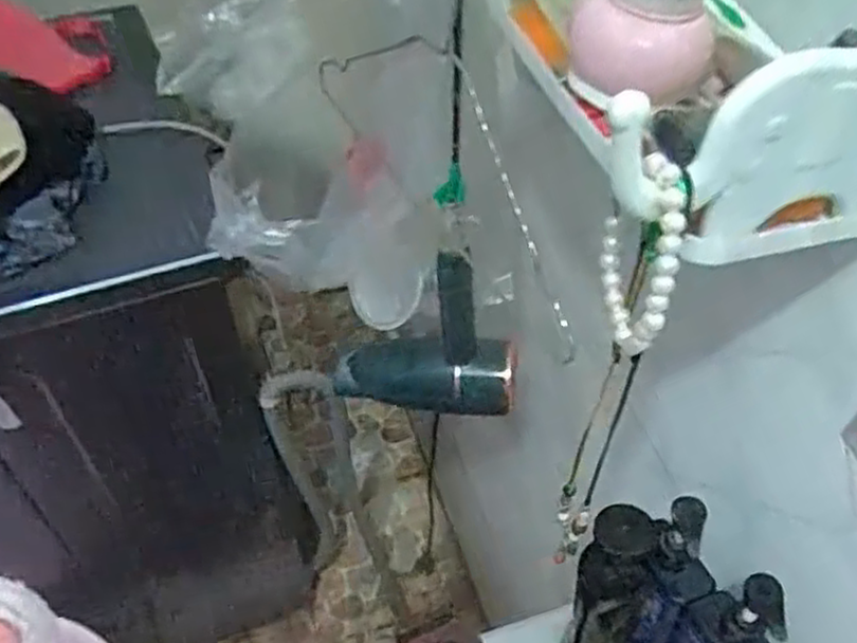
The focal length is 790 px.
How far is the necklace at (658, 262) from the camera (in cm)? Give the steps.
Opposite edges: (660, 152), (621, 357)
Actual size ≈ 9.4 cm
Apparent size = √((660 − 621)² + (357 − 152)²) = 209 px
Distance = focal length × actual size / apparent size = 790 × 9.4 / 209 = 35.5 cm
